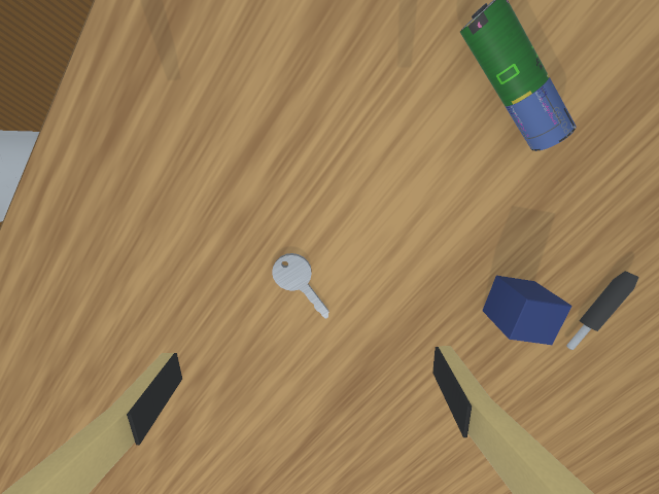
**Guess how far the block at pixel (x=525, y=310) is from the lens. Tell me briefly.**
I'd say 14.8 cm.

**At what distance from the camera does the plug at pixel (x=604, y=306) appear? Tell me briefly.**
Its depth is about 17.2 cm.

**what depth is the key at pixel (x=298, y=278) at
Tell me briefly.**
The key at pixel (x=298, y=278) sits about 16.8 cm away.

